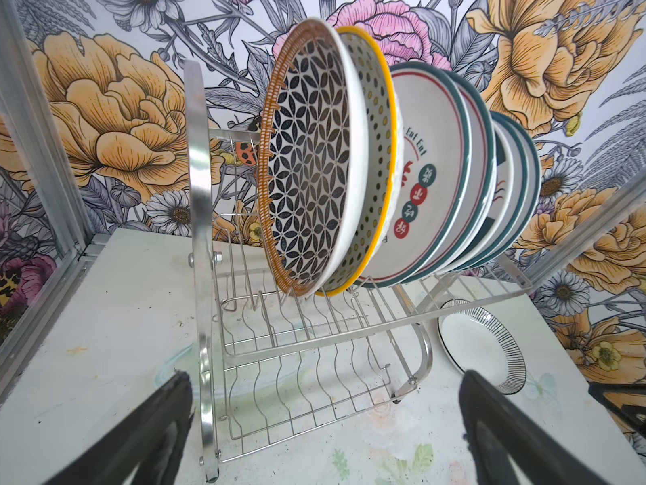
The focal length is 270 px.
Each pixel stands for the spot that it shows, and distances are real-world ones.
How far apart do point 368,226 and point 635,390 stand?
1.446ft

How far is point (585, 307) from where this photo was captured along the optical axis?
73.5 cm

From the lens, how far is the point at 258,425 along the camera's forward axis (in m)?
0.420

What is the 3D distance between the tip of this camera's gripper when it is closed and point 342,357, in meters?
0.461

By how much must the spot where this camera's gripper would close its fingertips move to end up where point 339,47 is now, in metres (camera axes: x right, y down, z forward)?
(0.008, -0.150, 0.054)

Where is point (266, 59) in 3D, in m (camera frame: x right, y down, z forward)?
(-0.085, -0.258, 0.405)

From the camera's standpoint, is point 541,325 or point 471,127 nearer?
point 471,127

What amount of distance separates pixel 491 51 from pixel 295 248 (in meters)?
0.448

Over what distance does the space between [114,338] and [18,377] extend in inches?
4.20

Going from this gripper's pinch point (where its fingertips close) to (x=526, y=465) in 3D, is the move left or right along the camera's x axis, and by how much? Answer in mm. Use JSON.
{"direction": "right", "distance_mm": 49}

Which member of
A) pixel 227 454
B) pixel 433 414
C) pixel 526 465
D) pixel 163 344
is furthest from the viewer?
pixel 433 414

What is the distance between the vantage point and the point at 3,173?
396mm

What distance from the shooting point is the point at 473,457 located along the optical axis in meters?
0.091

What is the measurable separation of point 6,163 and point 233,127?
12.60 inches

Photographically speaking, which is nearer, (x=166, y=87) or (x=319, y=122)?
(x=319, y=122)

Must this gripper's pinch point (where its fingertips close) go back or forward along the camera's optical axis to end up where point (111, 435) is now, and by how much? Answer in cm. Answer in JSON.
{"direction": "back", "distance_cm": 2.7}

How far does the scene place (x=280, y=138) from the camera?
297 millimetres

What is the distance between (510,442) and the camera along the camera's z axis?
7.3 centimetres

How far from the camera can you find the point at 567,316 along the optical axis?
0.774 meters

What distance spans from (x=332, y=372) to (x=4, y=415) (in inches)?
17.42

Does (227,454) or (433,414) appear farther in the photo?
(433,414)

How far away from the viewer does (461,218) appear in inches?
8.12

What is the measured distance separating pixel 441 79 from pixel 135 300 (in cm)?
55.6

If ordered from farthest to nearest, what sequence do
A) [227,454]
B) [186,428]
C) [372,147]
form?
1. [227,454]
2. [372,147]
3. [186,428]

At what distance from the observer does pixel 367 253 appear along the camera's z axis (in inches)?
6.75

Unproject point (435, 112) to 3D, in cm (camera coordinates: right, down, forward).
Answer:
(9.0, -9.7, 21.4)

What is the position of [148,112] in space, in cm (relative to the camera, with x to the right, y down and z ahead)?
(-28.1, -19.7, 43.9)
